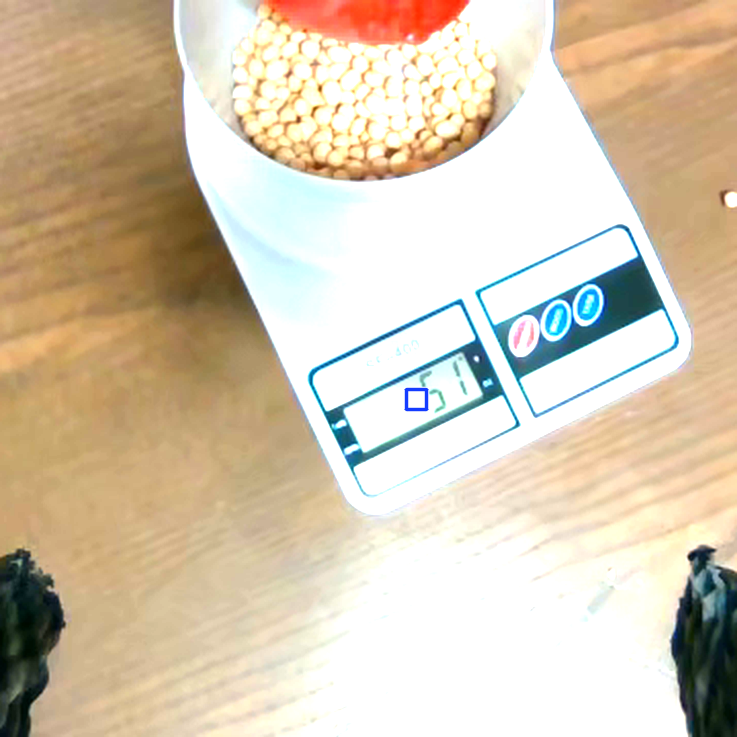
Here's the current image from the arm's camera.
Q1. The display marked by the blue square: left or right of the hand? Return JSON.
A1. {"value": "right"}

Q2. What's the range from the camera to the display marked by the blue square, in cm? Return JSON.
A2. {"value_cm": 25.9}

